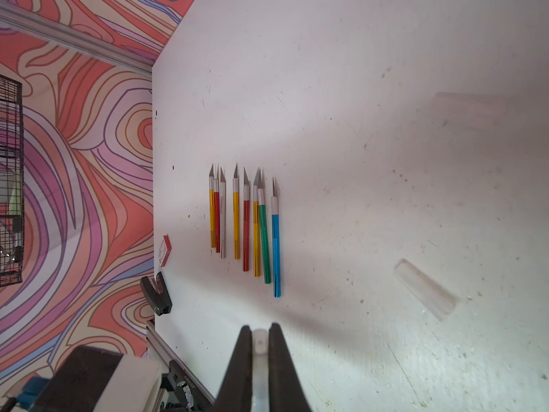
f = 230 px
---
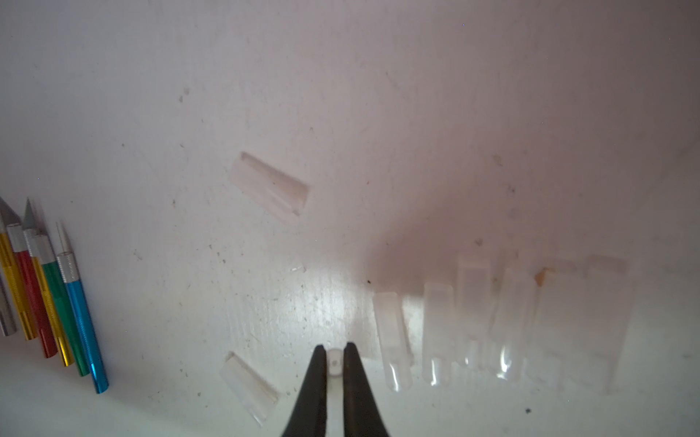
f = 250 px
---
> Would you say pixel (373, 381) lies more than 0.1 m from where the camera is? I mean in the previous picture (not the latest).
Yes.
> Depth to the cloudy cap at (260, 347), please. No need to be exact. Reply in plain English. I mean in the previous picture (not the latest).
The camera is 0.08 m from the cloudy cap at (260, 347).
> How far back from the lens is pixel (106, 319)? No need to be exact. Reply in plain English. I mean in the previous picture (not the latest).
Close to 0.61 m.
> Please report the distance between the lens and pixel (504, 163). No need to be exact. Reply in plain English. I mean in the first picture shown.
I'd estimate 0.15 m.
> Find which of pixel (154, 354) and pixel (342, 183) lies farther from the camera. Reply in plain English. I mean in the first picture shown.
Pixel (154, 354) is farther.
